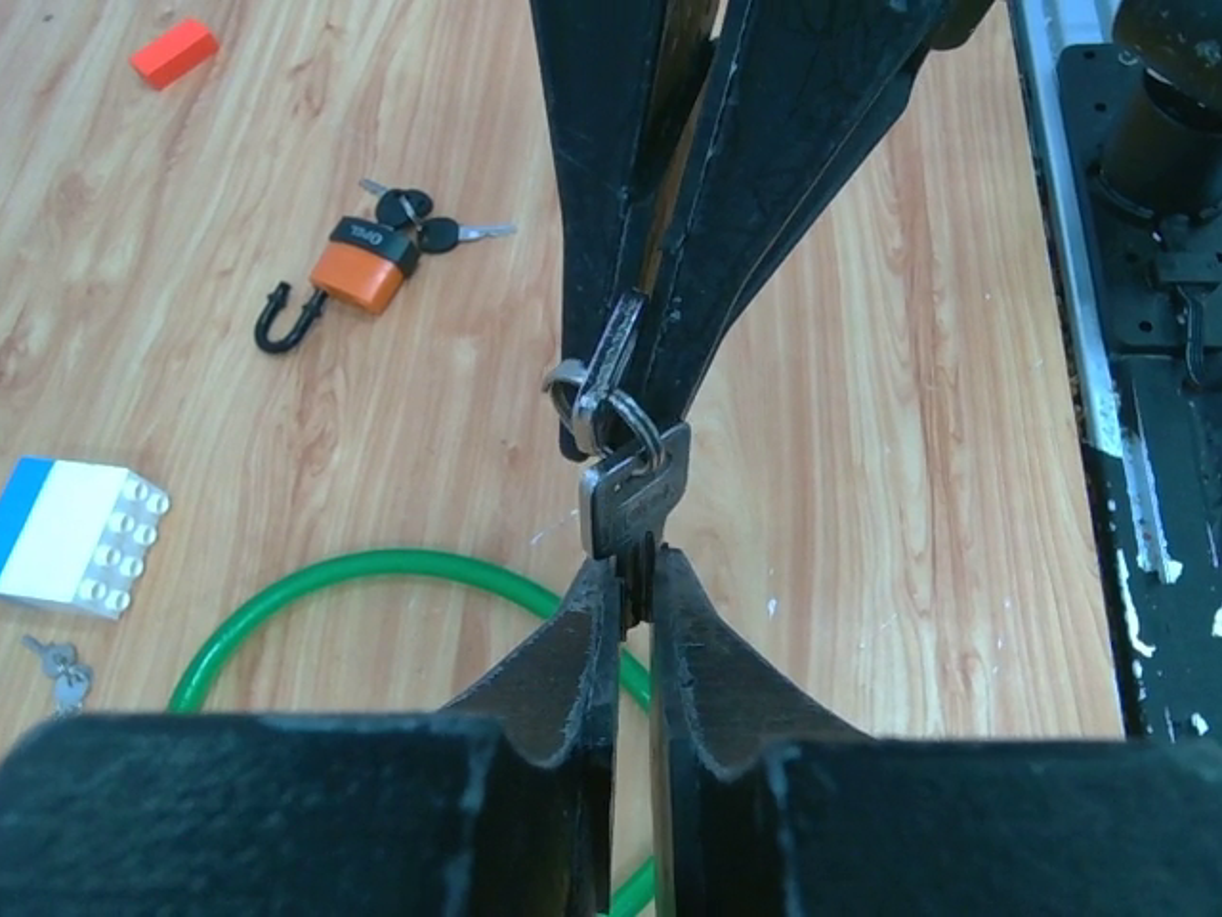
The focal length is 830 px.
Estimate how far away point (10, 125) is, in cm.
53.0
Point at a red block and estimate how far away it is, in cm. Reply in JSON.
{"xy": [184, 46], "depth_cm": 52.7}
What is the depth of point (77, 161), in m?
0.51
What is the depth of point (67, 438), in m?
0.42
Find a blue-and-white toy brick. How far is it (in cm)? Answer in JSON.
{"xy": [73, 526], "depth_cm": 36.7}
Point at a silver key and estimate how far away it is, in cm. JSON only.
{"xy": [629, 491], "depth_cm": 11.8}
